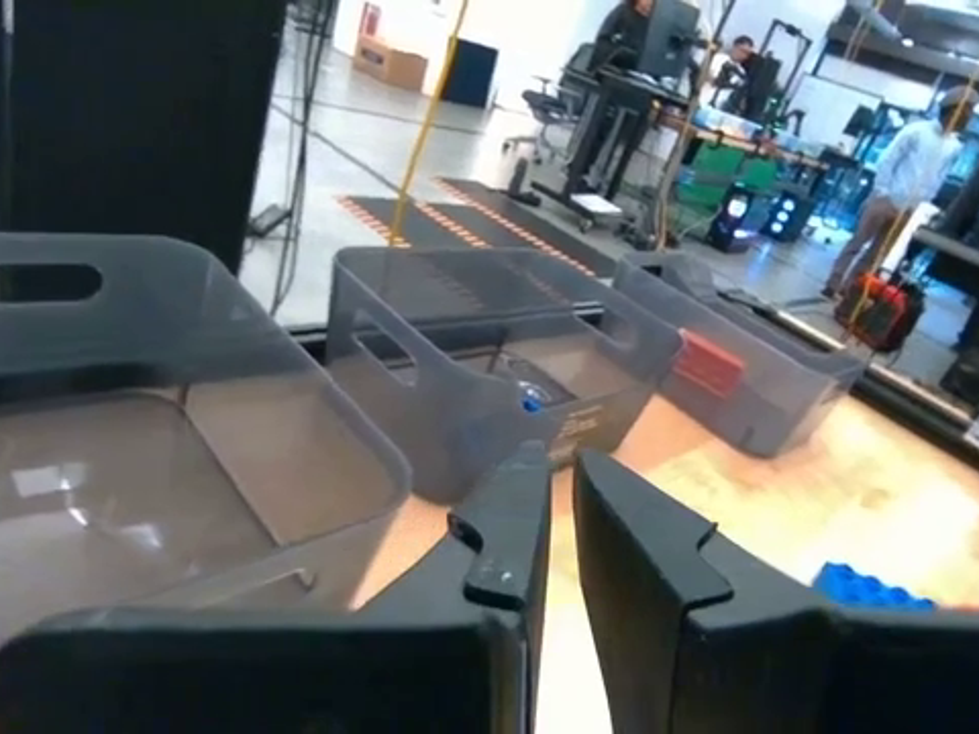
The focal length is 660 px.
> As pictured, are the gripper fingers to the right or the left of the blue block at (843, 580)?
left
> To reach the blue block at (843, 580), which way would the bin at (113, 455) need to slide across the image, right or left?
right
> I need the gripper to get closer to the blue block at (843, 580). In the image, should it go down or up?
down
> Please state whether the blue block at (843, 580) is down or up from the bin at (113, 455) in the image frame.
down
